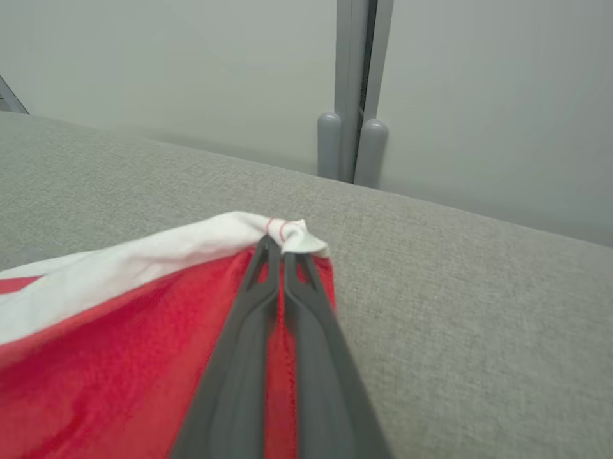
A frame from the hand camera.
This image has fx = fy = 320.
Which of these is closer to the viewer: point <158, 176> or point <294, 130>? Reply in plain English.
Pretty sure it's point <158, 176>.

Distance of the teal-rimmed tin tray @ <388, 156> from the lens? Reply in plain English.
I don't see a teal-rimmed tin tray.

Find a grey post. Give the pixel, then the depth in millimeters.
<350, 128>, 515 millimeters

Seen from the camera, which is farther off, point <375, 254> or point <335, 106>? Reply in plain English.
I'd go with point <335, 106>.

